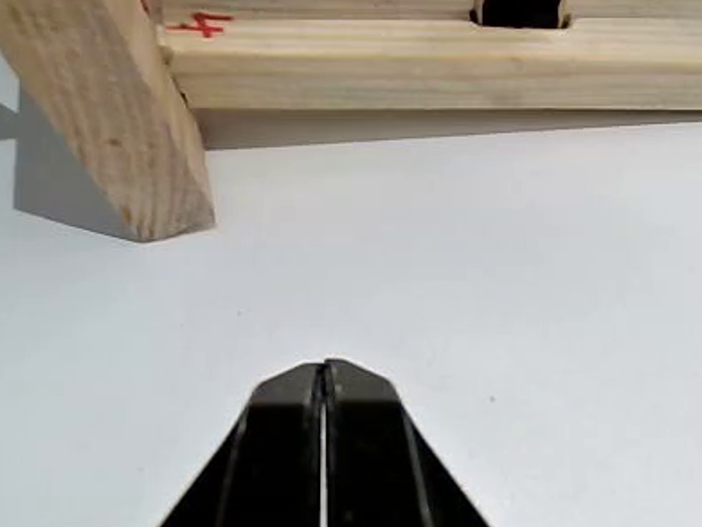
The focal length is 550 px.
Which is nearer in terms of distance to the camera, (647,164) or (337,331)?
(337,331)

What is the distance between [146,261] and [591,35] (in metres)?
0.148

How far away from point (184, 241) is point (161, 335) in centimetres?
3.2

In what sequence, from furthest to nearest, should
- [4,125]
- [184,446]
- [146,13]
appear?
[4,125] → [146,13] → [184,446]

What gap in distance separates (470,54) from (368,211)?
0.171 feet

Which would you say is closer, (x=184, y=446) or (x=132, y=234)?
(x=184, y=446)

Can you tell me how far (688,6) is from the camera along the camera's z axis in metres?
0.193

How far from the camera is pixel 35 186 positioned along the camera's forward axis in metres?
0.175

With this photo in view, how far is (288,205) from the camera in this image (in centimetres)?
16.9

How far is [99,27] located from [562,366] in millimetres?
133

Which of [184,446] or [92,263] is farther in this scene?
[92,263]

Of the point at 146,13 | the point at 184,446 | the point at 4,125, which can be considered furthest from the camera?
the point at 4,125

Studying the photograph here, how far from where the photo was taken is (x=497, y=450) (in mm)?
125

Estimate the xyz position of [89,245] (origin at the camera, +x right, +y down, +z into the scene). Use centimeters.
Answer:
(-7.8, -0.5, 16.1)

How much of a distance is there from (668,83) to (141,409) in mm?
181

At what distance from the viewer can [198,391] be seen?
134 mm

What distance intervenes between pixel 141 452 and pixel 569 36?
0.553 feet

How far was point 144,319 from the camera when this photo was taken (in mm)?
146

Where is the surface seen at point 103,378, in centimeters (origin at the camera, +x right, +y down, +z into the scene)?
(-6.4, 3.0, 13.6)

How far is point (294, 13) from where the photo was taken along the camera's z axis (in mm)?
173

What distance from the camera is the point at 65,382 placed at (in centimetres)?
13.5

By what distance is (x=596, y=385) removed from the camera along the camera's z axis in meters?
0.135

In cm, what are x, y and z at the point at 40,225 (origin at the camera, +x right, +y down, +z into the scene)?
(-9.5, -1.1, 16.6)
